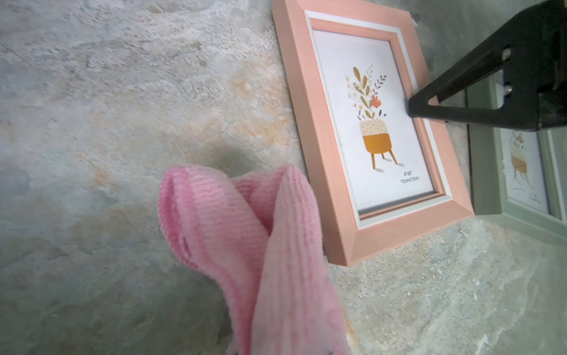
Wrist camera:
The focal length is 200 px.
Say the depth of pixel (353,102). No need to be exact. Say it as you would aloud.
Six inches
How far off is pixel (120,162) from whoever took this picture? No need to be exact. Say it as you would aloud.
Four inches
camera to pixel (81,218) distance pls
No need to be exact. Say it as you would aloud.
Four inches
